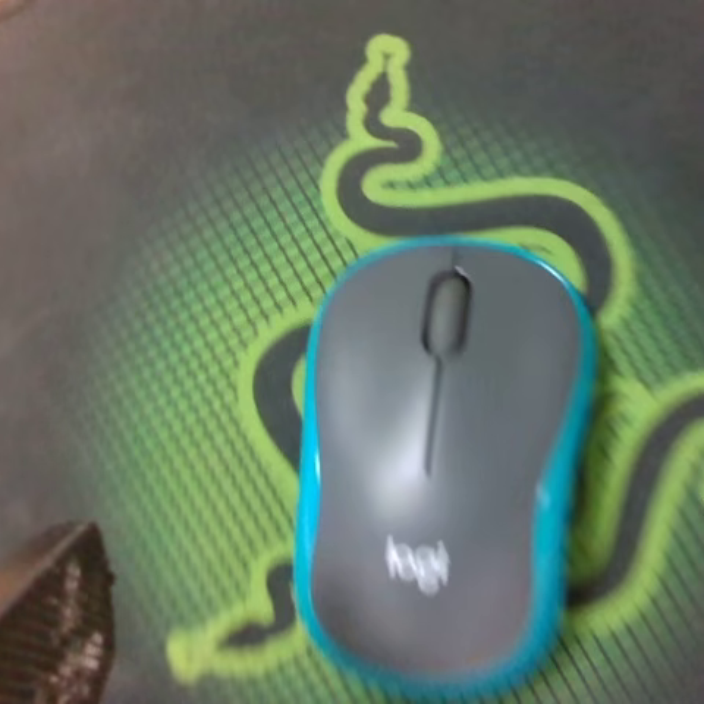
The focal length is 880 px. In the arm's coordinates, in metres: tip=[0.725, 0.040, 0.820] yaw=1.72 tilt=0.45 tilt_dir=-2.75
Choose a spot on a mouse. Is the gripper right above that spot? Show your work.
Mouse: pixel (448, 396)
Spot straight below the gripper: (464, 535)
Offset right in the picture ≈ -0.002 m
Offset up in the picture ≈ 0.026 m
Picture right, in the arm's axes = (cos(yaw), sin(yaw)) = (cos(1.72), sin(1.72)) = (-0.149, 0.989)
Picture up, in the arm's axes = (-sin(yaw), cos(yaw)) = (-0.989, -0.149)
Move = offset right * picture right + offset up * picture up = -0.002 * (-0.149, 0.989) + 0.026 * (-0.989, -0.149) = (-0.025, -0.006) m
Target = tip + move = (0.725, 0.040) + (-0.025, -0.006) = (0.700, 0.034) m
Distance to move = sqrt((-0.025)^2 + (-0.006)^2) = 0.026 m
Lined up (within 0.02 m)? 0.026 >= 0.02, so no
